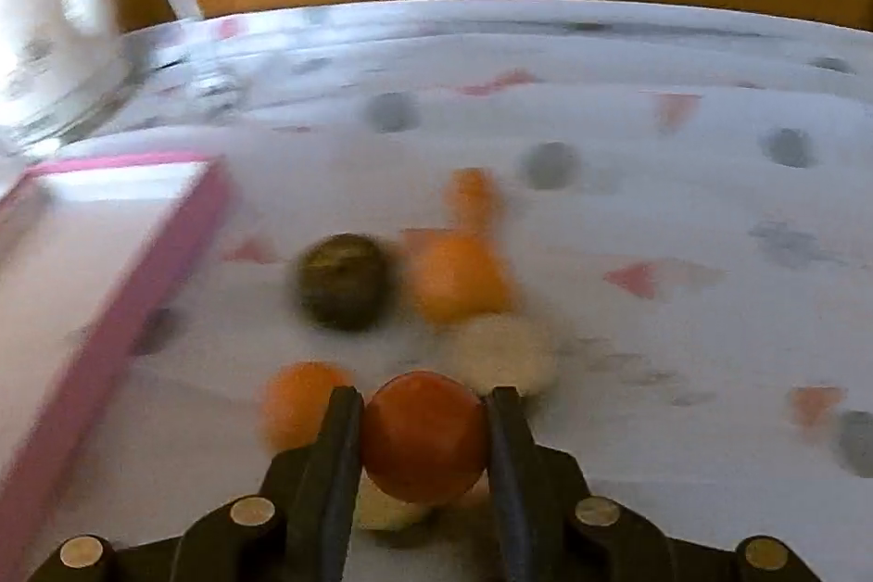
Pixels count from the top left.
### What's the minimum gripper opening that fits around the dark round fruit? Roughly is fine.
Just about 4 cm.

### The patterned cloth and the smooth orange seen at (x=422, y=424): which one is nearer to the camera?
That would be the smooth orange.

